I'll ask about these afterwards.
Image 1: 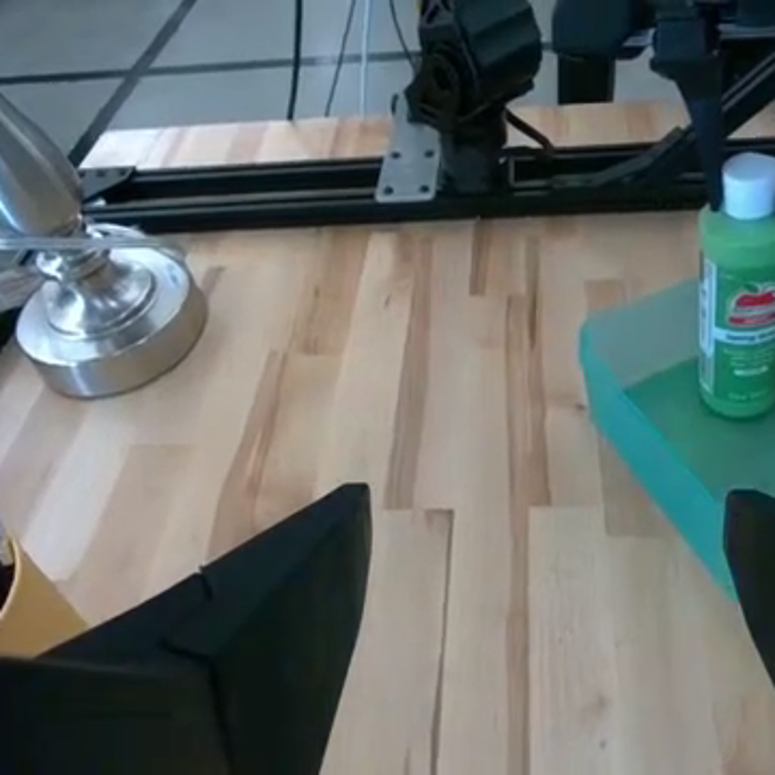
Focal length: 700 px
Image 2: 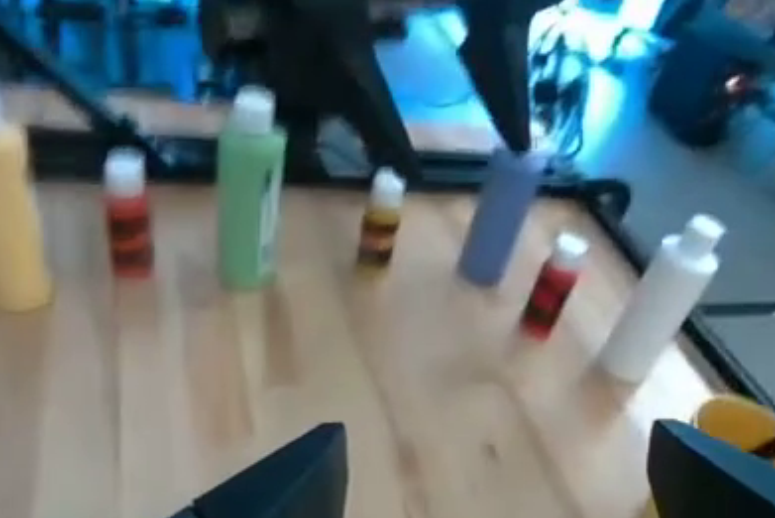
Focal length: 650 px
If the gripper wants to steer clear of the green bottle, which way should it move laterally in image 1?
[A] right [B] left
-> B
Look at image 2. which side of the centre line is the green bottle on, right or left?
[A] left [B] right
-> A
